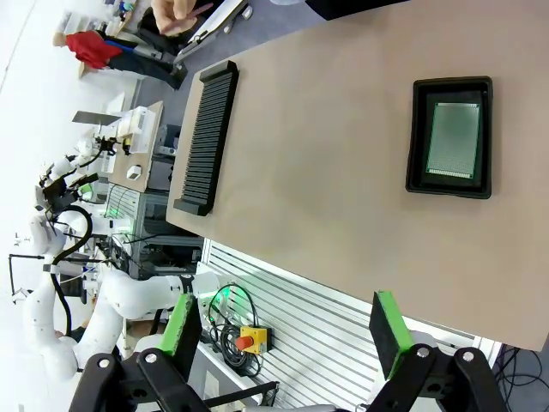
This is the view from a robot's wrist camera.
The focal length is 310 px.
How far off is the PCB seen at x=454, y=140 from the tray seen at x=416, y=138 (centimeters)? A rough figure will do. 6 centimeters
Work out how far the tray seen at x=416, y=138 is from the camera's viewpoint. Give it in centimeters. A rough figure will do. 45 centimeters
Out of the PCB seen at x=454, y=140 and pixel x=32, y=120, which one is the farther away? Pixel x=32, y=120
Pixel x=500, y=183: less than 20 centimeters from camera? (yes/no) No
